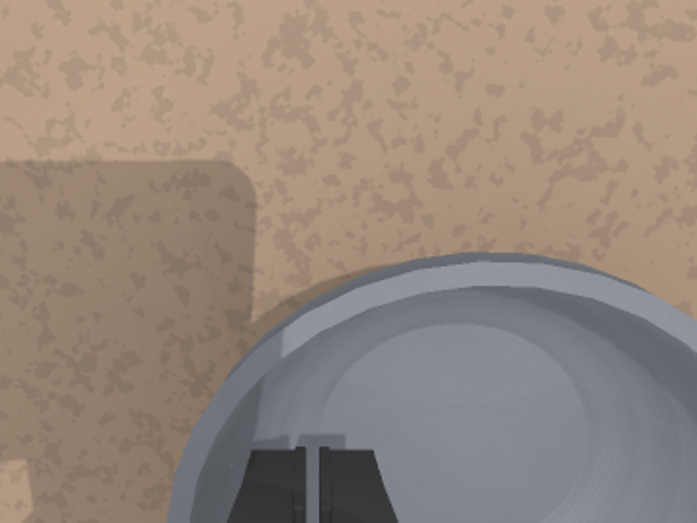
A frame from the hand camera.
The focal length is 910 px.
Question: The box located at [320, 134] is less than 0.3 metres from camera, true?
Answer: yes

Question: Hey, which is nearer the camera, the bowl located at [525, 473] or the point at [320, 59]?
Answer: the point at [320, 59]

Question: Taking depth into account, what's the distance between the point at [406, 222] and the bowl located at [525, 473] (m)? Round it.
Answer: Just about 0.05 metres.

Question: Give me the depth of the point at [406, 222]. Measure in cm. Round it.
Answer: 14 centimetres or so.

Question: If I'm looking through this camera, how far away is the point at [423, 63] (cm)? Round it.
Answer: That's 13 centimetres.

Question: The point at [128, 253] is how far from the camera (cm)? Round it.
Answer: About 14 centimetres from the camera.

